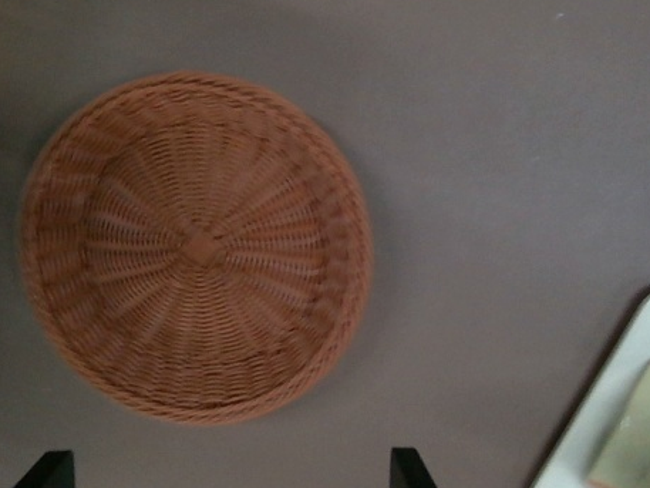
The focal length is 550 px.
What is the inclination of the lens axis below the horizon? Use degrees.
around 80 degrees

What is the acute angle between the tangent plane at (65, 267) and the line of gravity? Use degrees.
around 35 degrees

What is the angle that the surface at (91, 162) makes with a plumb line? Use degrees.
around 36 degrees

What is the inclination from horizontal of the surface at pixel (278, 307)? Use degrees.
around 3 degrees

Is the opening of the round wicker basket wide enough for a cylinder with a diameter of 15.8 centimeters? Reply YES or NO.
YES

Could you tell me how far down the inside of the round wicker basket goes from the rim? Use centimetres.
around 4.2 centimeters

